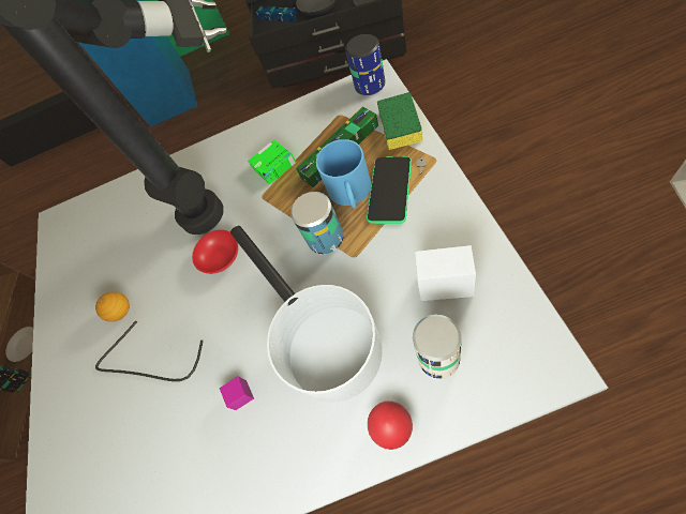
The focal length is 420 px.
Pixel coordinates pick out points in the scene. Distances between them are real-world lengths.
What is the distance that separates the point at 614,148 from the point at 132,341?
187.2cm

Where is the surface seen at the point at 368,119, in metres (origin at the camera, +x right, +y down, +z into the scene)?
(0.054, -0.294, 0.906)

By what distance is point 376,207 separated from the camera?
834 millimetres

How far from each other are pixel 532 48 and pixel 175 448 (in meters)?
2.270

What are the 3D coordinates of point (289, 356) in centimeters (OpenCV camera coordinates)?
(-9.2, 17.2, 73.8)

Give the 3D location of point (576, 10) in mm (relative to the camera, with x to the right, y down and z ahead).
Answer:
(1174, -1244, 2137)

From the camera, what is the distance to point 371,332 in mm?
725

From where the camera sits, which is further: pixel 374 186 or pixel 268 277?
pixel 374 186

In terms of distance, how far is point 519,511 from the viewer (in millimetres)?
1256

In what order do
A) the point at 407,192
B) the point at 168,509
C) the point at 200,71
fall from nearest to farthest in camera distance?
the point at 168,509 < the point at 407,192 < the point at 200,71

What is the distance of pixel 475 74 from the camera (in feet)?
6.857

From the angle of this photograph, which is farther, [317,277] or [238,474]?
[317,277]

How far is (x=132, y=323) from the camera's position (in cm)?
84.7

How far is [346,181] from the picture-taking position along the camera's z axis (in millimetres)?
788

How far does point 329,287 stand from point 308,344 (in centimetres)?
12.4

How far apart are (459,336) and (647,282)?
4.163 feet

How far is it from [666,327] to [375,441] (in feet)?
4.212

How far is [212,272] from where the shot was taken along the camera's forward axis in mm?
825

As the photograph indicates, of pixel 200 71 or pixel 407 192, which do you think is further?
pixel 200 71

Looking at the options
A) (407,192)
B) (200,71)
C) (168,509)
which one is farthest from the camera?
(200,71)

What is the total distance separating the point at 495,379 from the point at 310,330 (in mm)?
314

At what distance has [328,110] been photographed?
999 mm

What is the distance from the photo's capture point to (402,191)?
2.748ft
